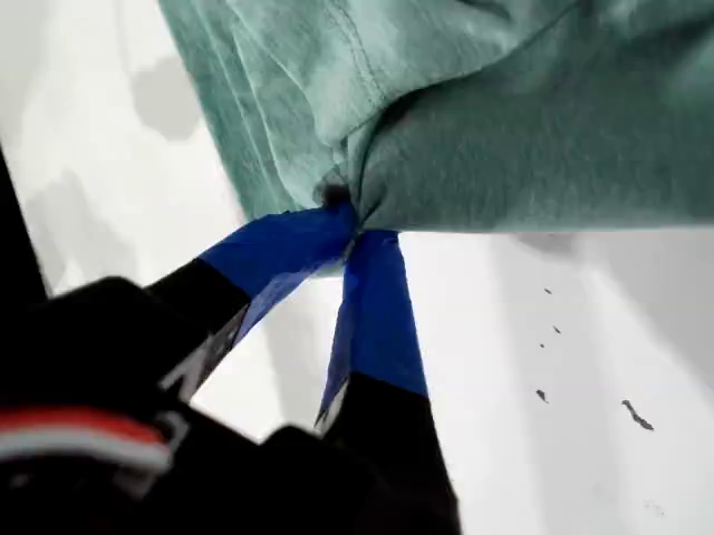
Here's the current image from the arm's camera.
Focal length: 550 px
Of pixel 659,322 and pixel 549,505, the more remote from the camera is pixel 549,505.
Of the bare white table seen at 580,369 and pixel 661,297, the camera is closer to pixel 661,297.
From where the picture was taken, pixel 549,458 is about 0.232 metres away.
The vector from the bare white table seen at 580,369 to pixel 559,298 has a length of 0.029 metres.
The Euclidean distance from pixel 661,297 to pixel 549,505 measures 0.114 metres.
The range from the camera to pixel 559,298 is 0.203 metres.
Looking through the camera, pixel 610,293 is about 0.190 metres away.
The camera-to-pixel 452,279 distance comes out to 0.236 metres.
